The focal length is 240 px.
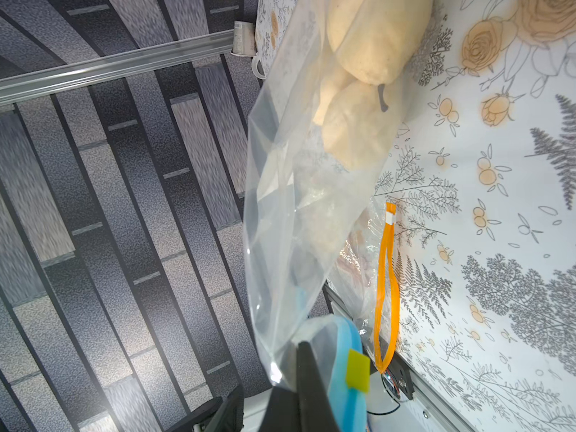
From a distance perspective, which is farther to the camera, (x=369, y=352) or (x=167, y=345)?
(x=167, y=345)

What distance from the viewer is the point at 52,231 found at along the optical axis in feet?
2.129

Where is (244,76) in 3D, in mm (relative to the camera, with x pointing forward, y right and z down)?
(720, -128, -383)

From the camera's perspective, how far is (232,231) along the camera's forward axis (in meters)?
0.738

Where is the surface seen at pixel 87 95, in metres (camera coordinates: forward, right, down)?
(0.648, -0.525, -0.293)

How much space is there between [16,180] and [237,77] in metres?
0.621

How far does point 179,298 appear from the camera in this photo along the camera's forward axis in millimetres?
721

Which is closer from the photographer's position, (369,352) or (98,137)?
(369,352)

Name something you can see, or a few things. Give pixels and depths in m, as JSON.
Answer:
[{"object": "orange zip", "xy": [386, 280], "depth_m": 0.377}]

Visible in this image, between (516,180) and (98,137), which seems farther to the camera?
(98,137)

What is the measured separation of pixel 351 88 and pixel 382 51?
0.031 meters

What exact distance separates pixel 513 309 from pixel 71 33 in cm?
84.9

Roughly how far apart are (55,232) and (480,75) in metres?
0.898

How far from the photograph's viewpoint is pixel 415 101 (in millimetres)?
221

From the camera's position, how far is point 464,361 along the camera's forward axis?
0.876 ft

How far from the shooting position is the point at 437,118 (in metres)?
0.205

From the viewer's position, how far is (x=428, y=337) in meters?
0.320

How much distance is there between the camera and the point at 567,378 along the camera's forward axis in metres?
0.168
